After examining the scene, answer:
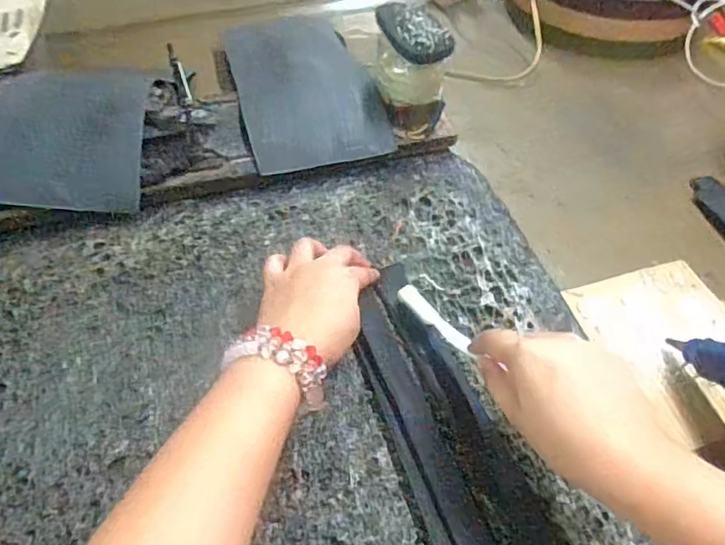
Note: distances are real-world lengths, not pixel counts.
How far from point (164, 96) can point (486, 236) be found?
333mm

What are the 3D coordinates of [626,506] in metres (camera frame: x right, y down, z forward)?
(0.131, 0.116, 0.268)

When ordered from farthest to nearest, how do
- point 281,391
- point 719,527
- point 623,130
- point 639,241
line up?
point 623,130 > point 639,241 > point 281,391 > point 719,527

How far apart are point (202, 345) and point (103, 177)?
0.20 meters

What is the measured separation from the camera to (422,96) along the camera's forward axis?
0.55m

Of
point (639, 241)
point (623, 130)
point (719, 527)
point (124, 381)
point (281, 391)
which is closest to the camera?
point (719, 527)

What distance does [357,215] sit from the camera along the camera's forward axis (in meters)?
0.52

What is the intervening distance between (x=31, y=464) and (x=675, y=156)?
690 millimetres

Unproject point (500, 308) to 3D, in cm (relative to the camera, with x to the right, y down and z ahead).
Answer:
(11.5, 3.1, 45.4)

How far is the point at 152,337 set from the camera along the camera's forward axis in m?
0.43

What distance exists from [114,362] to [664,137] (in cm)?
63.5

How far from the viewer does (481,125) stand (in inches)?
24.66

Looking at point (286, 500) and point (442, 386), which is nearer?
point (286, 500)

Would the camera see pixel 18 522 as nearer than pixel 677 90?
Yes

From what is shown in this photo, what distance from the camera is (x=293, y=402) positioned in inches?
12.65

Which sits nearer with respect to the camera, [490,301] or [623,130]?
[490,301]

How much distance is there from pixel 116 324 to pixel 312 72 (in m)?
0.33

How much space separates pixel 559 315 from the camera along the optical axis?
452 mm

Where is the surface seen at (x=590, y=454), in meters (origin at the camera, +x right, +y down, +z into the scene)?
(0.117, 0.094, 0.279)

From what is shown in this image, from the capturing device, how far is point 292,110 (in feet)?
1.84

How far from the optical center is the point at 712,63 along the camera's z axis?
2.445 ft

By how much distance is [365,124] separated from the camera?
0.56 metres

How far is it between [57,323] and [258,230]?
186 millimetres
